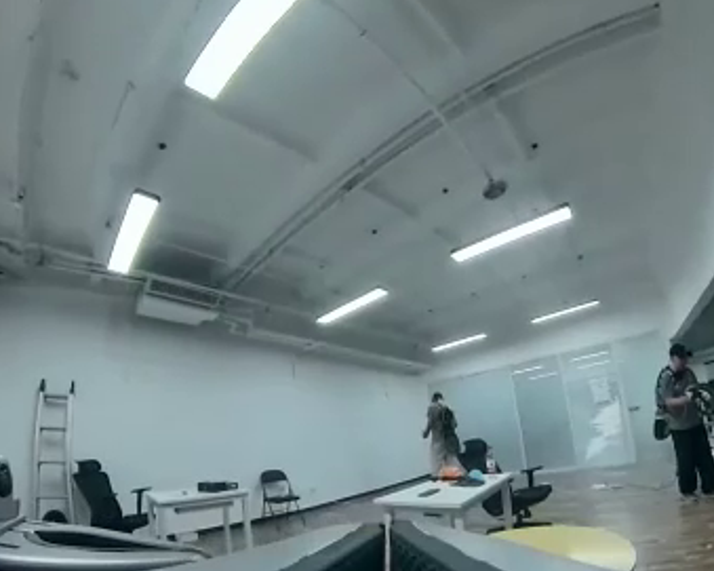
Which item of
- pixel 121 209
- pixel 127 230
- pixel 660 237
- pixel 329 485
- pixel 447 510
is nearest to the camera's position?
pixel 447 510

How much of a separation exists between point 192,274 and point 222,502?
3.07m

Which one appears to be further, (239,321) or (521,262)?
(521,262)

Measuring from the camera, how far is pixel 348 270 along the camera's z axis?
519.0 centimetres

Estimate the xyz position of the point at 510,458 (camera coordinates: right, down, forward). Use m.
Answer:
(3.284, 3.572, 5.607)

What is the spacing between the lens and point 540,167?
3287mm

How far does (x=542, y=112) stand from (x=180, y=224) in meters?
3.82

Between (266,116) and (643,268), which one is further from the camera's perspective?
(643,268)

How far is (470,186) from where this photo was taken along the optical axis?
361.3 centimetres

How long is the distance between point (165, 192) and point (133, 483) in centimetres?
336.9

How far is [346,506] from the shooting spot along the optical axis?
459.9 centimetres

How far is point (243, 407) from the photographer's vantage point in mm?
4501

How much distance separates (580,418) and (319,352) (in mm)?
5388

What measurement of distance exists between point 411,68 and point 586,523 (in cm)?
432.2

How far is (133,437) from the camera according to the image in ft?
10.89

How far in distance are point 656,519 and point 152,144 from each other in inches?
220.74

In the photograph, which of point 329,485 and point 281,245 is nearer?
point 281,245

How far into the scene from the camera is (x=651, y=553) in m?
1.20

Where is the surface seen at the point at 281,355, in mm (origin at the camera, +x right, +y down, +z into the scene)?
(-1322, 1161, 5372)

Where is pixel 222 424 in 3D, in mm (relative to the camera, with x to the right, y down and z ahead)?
(-2001, 1920, 4170)

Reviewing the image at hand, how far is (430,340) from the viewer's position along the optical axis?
7750 millimetres

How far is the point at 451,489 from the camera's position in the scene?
1718mm

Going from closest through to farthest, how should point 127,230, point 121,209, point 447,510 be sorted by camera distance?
point 447,510, point 127,230, point 121,209
